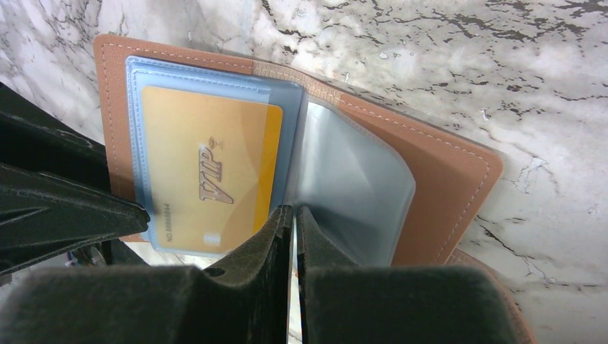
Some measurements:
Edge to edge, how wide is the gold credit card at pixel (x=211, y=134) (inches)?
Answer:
2.2 inches.
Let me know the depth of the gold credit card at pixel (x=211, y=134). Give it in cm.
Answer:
12.8 centimeters.
